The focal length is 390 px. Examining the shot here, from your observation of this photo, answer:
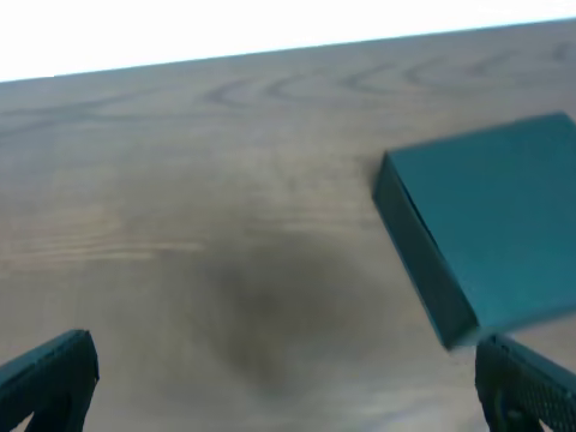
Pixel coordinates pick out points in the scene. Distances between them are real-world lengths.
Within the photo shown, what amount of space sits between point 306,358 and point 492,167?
0.248 meters

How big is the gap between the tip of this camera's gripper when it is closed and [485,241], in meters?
0.279

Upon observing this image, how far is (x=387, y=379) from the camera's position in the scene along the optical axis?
13.50 inches

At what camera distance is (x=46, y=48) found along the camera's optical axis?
569 mm

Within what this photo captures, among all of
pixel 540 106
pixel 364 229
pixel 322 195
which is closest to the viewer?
pixel 364 229

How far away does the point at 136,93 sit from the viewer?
1.886 feet

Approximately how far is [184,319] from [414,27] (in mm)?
552

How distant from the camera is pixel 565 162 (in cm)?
36.4

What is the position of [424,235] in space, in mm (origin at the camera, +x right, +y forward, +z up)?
(117, 334, -17)

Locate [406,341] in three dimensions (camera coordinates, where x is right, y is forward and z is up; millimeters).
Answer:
(110, 361, -116)

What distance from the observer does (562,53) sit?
0.592 metres

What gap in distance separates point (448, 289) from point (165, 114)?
0.430 meters

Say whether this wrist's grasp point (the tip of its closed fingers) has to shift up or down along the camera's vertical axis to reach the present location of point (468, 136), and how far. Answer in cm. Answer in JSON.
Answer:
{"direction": "up", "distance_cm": 11.3}

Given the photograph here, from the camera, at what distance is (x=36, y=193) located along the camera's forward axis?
473 mm

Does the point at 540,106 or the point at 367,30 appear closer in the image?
the point at 540,106

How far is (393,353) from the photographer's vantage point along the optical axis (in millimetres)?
355

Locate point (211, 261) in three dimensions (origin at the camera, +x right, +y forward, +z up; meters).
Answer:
(-0.081, 0.414, -0.048)

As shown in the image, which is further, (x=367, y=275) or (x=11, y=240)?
(x=11, y=240)

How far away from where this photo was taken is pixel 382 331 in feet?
1.202

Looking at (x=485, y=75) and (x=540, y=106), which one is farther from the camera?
(x=485, y=75)

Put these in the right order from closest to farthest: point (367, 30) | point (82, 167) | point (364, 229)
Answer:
1. point (364, 229)
2. point (82, 167)
3. point (367, 30)

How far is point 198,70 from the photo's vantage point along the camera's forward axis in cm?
59.9

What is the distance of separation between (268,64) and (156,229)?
31.9 centimetres

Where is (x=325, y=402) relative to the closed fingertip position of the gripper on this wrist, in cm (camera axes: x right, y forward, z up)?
(3.3, 23.9, -12.7)

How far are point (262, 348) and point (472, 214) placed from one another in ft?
0.731

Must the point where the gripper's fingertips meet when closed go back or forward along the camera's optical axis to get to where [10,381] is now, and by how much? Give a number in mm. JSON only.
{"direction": "back", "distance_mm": 27}

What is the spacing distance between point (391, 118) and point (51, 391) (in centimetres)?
51.3
